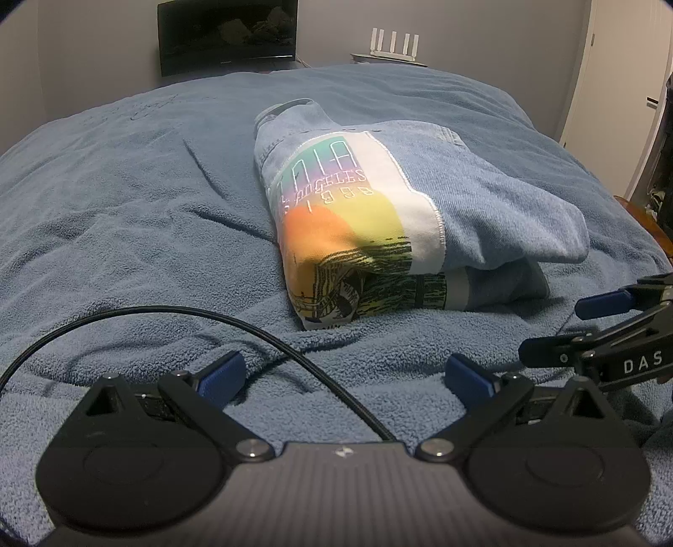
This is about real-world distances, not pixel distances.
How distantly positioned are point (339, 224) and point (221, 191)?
20.1 centimetres

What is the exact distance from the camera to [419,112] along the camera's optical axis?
57.0 cm

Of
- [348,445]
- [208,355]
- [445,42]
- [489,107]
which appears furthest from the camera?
[445,42]

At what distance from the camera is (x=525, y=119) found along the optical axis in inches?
24.15

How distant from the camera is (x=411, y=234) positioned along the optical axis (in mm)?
162

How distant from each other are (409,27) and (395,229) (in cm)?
194.6

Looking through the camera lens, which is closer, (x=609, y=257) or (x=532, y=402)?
(x=532, y=402)

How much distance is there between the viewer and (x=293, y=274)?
0.541ft

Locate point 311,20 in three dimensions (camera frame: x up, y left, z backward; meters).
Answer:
(1.462, 0.173, -1.278)

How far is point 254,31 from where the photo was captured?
1.197m

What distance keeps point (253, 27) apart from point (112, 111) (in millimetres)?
1083

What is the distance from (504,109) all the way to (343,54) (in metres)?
1.282

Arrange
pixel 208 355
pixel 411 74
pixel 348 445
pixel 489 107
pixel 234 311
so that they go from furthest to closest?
pixel 411 74
pixel 489 107
pixel 234 311
pixel 208 355
pixel 348 445

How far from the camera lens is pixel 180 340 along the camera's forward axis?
0.173 metres

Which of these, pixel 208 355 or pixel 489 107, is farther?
pixel 489 107

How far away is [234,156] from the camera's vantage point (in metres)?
0.363

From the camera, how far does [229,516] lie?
0.040m

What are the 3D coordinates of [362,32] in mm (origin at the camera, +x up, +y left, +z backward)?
(1440, -120, -1366)

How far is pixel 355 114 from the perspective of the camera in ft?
1.768

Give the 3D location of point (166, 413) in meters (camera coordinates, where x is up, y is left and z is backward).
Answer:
(-0.043, 0.057, -0.084)

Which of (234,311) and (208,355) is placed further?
(234,311)

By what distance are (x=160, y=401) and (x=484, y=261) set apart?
0.594 feet

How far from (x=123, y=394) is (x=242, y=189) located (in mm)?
274
